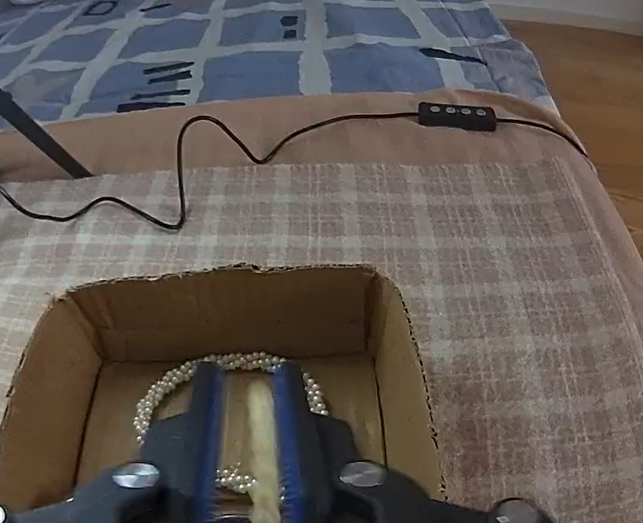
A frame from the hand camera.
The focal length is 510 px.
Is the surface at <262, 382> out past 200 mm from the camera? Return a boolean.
true
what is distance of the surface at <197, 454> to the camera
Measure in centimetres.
8.2 cm, roughly.
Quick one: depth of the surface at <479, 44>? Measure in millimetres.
Approximately 569 mm.
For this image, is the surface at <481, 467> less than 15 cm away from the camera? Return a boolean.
false
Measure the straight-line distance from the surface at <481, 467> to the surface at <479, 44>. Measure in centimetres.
Straight line: 51.6 cm.
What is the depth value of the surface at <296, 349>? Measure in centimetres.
That's 25.8 cm.
